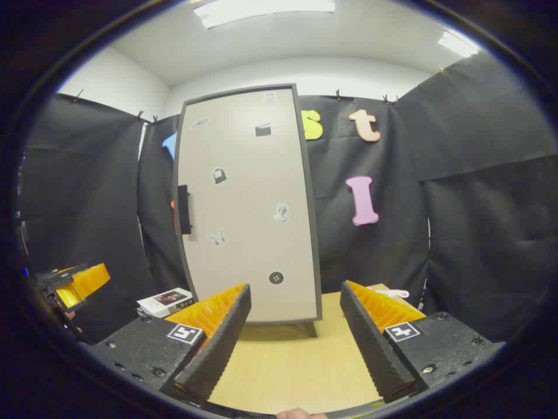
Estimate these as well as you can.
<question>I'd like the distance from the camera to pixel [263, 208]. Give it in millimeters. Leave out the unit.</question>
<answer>483</answer>
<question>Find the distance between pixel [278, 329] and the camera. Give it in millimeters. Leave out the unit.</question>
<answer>619</answer>
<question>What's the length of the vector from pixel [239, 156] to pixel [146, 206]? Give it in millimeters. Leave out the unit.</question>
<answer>909</answer>
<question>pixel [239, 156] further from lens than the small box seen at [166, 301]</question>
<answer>no</answer>
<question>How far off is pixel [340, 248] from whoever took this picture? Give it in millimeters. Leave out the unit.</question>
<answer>1012</answer>
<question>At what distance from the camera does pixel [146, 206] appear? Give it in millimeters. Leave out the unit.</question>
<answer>986</answer>
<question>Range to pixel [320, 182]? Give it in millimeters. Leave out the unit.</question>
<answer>1035</answer>
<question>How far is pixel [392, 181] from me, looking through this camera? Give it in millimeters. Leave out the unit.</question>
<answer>971</answer>
